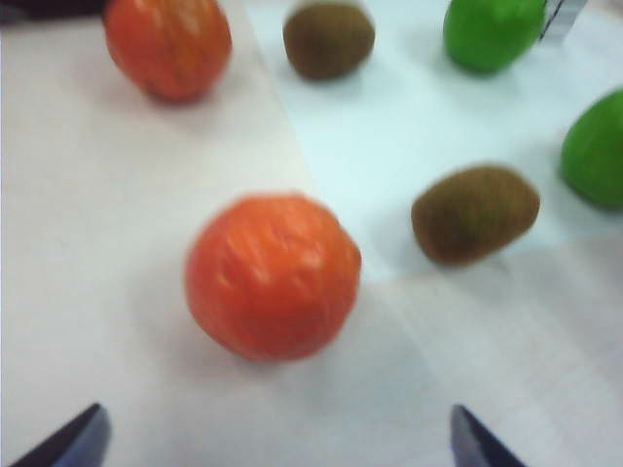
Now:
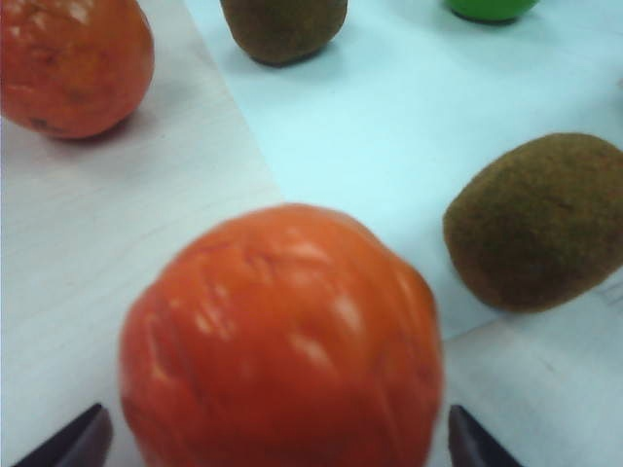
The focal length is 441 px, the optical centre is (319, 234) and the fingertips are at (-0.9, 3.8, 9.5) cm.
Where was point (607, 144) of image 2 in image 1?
[514, 175]
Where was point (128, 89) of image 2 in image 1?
[210, 77]
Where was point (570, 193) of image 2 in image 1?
[483, 196]
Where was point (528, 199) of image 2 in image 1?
[459, 197]
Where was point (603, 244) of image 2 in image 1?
[496, 226]
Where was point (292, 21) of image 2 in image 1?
[331, 55]
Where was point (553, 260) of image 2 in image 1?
[466, 232]
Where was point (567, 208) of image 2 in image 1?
[479, 204]
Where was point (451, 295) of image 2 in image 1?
[410, 251]
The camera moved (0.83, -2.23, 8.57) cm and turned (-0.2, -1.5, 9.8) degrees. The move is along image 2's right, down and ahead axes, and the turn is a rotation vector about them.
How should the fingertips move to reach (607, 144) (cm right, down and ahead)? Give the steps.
In image 1: (514, 175)
Lens distortion: small
Without the rotation = (514, 175) rotated by (0.2, 1.5, -9.8) degrees = (515, 139)
Parallax in x = 515 − 607 = -92 px
Pixels from centre = 515 − 319 = 196 px
Depth = (focal length × move right − pixels from centre × move ahead) / parallax = (441 × 0.83 − 196 × 8.57) / (-92) = (366.03 − 1679.72) / (-92) = -1313.69 / (-92) = 14.3 cm
Right of the camera = (x − centre x) × depth / focal length = (607 − 319) × 14.3 / 441 = 9.3 cm
Down from the camera = (y − centre y) × depth / focal length = (144 − 234) × 14.3 / 441 = -2.9 cm
From the fingertips = (right, down, depth) − fingertips = (9.3, -2.9, 14.3) − (-0.9, 3.8, 9.5) = (10.2, -6.7, 4.8) cm
Between the fingers? no
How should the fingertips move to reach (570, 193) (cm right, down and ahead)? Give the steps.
In image 1: (483, 196)
Lens distortion: small
Without the rotation = (483, 196) rotated by (0.2, 1.5, -9.8) degrees = (487, 165)
Parallax in x = 487 − 570 = -83 px
Pixels from centre = 487 − 319 = 168 px
Depth = (focal length × move right − pixels from centre × move ahead) / parallax = (441 × 0.83 − 168 × 8.57) / (-83) = (366.03 − 1439.76) / (-83) = -1073.73 / (-83) = 12.9 cm
Right of the camera = (x − centre x) × depth / focal length = (570 − 319) × 12.9 / 441 = 7.3 cm
Down from the camera = (y − centre y) × depth / focal length = (193 − 234) × 12.9 / 441 = -1.2 cm
From the fingertips = (right, down, depth) − fingertips = (7.3, -1.2, 12.9) − (-0.9, 3.8, 9.5) = (8.2, -5.0, 3.4) cm
Between the fingers? no
